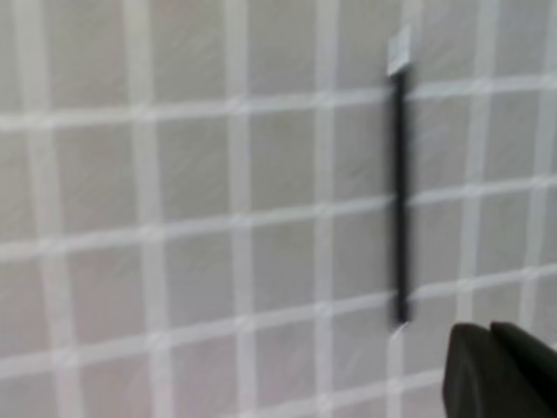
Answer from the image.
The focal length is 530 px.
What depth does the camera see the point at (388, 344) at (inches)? Roughly 13.6 in
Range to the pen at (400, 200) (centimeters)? Roughly 31.8 cm
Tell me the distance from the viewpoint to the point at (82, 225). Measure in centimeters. Roughly 26.4 cm
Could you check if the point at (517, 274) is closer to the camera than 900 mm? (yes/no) Yes
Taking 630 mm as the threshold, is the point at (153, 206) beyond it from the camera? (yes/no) No
